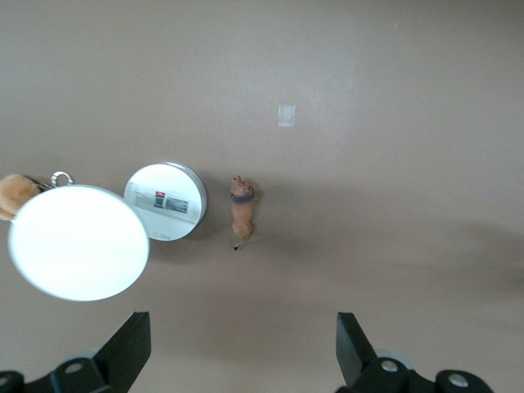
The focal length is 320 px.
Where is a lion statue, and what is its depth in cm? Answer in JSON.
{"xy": [241, 210], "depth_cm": 44.7}
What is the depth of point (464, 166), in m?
0.475
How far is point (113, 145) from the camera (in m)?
0.489
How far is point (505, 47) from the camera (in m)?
0.436
